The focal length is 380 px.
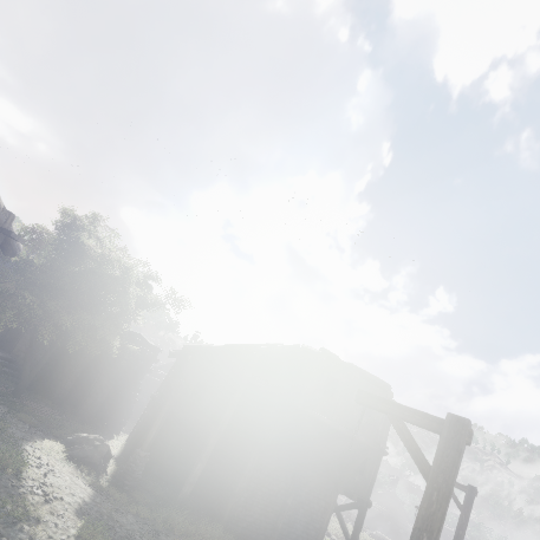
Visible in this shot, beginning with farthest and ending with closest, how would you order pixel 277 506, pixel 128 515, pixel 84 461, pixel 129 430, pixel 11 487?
pixel 129 430
pixel 277 506
pixel 84 461
pixel 128 515
pixel 11 487

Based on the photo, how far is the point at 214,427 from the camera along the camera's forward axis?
18238 millimetres

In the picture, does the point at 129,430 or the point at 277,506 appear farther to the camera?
the point at 129,430

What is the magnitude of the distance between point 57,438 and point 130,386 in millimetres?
11181

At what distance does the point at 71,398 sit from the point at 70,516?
67.1 ft

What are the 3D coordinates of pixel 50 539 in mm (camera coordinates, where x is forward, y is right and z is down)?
(9923, -5984, 7372)

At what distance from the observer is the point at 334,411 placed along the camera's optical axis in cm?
1778

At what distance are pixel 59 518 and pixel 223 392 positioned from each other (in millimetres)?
10510

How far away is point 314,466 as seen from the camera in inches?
747

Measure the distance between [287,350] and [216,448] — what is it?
25.9ft

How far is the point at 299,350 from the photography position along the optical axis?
66.7ft

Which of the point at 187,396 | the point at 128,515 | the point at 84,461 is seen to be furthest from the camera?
the point at 187,396

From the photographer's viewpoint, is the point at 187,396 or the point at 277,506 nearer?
the point at 277,506

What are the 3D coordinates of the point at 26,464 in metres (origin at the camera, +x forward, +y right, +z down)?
(12.12, -7.94, 6.41)

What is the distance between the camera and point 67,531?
10.6 metres

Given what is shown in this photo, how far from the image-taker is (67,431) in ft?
63.5

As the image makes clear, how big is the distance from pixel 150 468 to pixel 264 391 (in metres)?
8.37

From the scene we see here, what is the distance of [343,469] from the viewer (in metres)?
18.9

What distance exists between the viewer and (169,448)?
2123cm

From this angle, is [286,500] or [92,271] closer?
[286,500]

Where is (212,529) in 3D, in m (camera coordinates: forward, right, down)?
(14.76, -2.36, 10.70)

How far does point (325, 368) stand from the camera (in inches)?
715

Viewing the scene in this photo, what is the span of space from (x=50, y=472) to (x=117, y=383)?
16.3 meters
